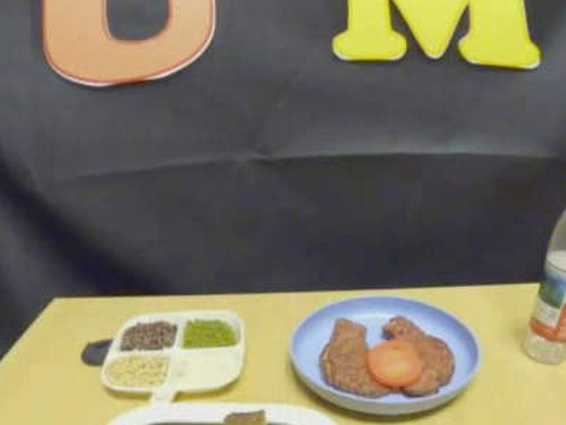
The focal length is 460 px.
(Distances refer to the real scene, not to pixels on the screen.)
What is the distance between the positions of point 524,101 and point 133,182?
68.6 centimetres

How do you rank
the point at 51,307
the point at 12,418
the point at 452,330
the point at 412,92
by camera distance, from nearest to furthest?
the point at 12,418 → the point at 452,330 → the point at 51,307 → the point at 412,92

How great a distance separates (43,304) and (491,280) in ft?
2.775

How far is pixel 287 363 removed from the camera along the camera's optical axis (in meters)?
0.496

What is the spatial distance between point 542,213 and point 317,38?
0.523 meters

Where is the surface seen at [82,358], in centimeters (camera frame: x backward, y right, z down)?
(-50.9, -24.8, 19.9)

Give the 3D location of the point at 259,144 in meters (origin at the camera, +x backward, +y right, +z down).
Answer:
(-0.736, -0.035, -0.125)

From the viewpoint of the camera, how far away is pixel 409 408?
385 millimetres

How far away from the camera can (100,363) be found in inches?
19.45

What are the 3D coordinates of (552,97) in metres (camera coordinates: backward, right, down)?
(-0.708, 0.480, -0.260)

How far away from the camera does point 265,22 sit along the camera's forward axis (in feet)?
2.261

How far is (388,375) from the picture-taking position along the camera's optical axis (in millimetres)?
434

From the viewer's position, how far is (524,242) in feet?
2.547

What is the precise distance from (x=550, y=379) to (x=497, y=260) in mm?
385

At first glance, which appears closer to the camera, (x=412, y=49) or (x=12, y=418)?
(x=12, y=418)

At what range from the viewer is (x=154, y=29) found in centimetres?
67.9

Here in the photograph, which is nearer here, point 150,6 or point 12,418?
point 12,418

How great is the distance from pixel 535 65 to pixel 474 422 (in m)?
0.679

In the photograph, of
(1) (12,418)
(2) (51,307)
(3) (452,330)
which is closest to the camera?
(1) (12,418)

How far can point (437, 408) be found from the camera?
40.7 centimetres

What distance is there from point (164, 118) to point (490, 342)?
60.2cm

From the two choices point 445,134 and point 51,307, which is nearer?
point 51,307

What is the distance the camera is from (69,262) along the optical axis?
0.765m
